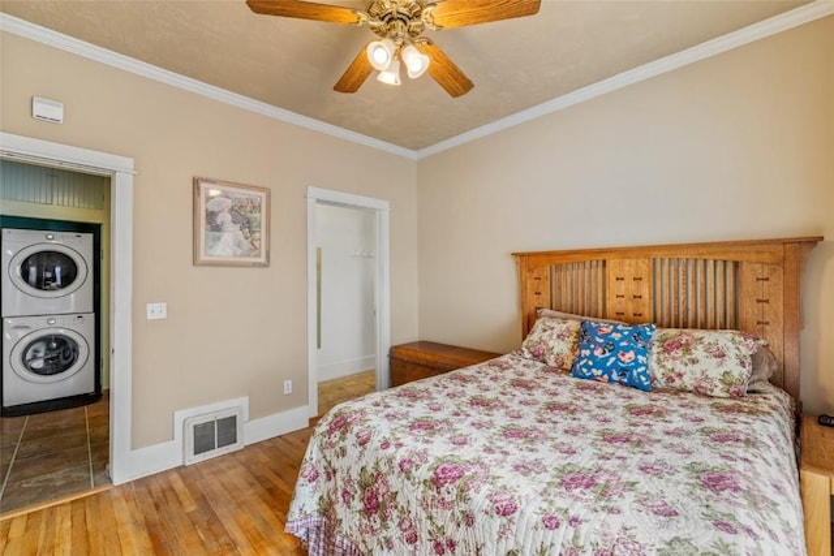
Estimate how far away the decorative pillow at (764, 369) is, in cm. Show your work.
Edges: (765, 345), (760, 392)
True span ≈ 24.5 cm
Span in the image = √((765 − 760)² + (392 − 345)²) = 47 px
Focal length ≈ 370 px
Depth = focal length × true span ÷ span in the image = 370 × 24.5 ÷ 47 = 192.9 cm
